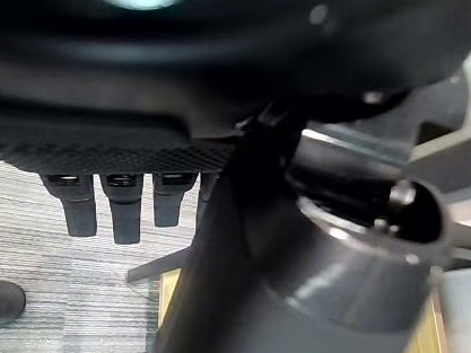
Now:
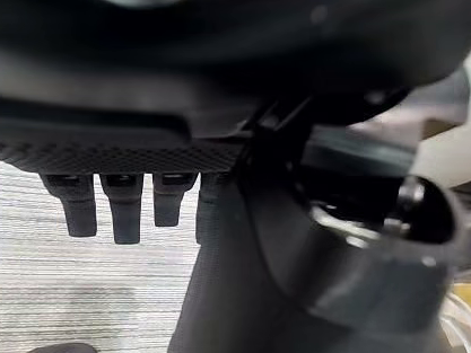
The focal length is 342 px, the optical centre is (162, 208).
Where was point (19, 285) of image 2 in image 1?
out of view
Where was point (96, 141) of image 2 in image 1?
on the gripper
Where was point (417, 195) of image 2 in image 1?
on the gripper
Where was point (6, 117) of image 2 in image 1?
on the gripper
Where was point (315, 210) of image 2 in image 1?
on the gripper
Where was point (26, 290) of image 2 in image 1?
out of view
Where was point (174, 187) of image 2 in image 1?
on the gripper
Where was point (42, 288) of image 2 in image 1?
out of view
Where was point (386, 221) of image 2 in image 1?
on the gripper
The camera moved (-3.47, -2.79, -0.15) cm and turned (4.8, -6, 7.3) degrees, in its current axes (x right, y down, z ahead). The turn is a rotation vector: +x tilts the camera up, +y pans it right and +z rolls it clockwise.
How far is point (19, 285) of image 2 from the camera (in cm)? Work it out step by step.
Same point in image 1: out of view, so can't triangulate
Estimated depth ≈ 53.8 cm
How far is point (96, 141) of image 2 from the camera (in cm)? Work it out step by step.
Same point in image 1: it moves with the camera, so can't triangulate
Estimated depth ≈ 6.9 cm
